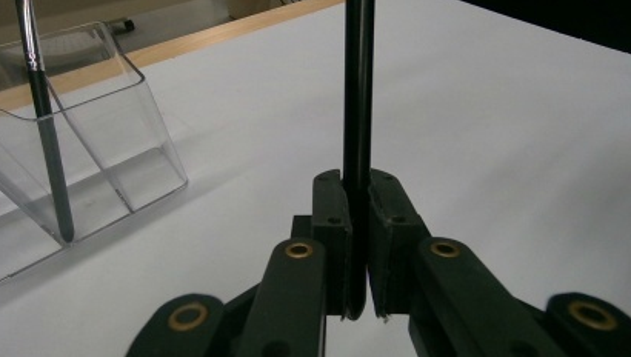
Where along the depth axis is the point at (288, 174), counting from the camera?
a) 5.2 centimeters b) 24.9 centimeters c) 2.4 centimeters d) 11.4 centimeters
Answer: b) 24.9 centimeters
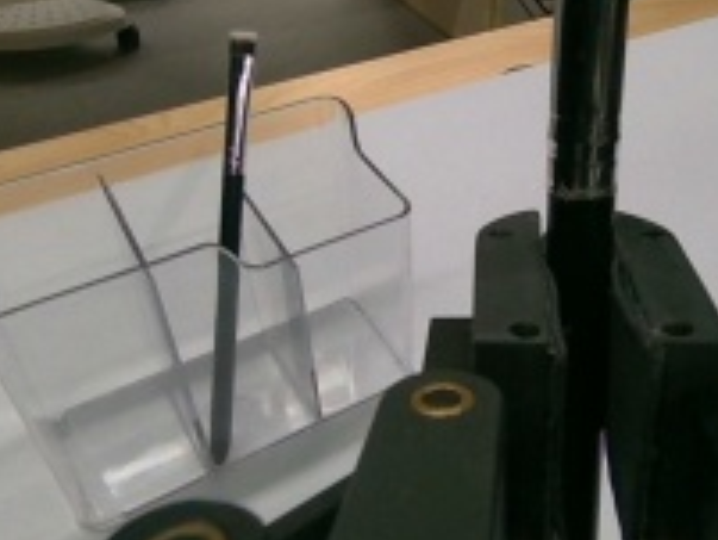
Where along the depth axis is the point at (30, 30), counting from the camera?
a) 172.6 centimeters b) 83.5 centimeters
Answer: a) 172.6 centimeters
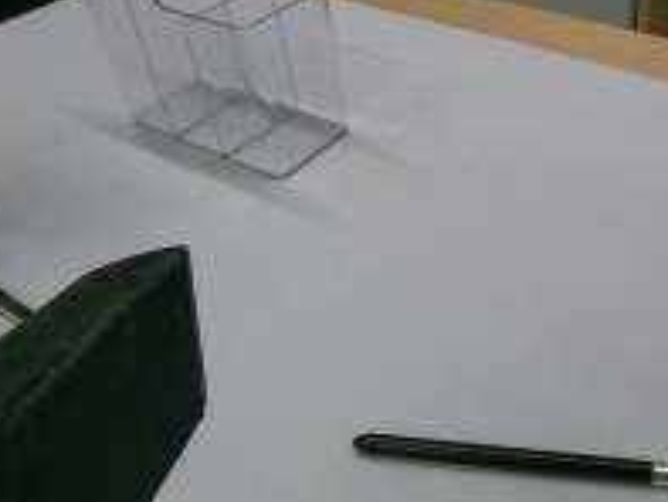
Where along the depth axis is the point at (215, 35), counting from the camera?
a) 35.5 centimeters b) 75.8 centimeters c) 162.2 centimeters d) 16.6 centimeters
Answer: a) 35.5 centimeters
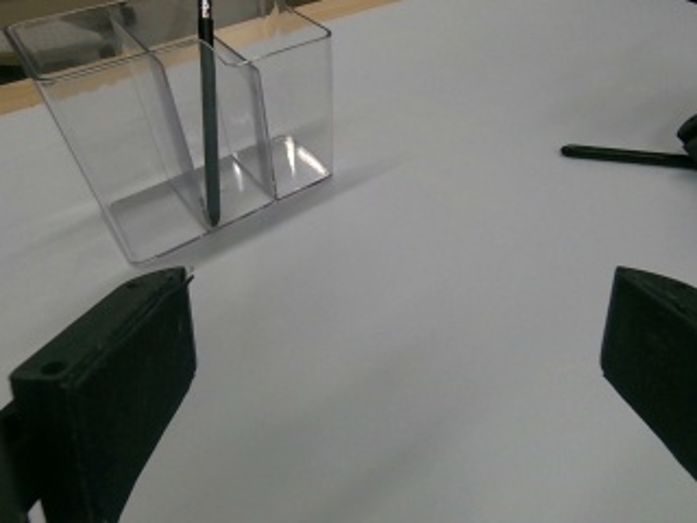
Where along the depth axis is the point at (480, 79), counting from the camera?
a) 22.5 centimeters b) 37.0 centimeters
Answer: b) 37.0 centimeters
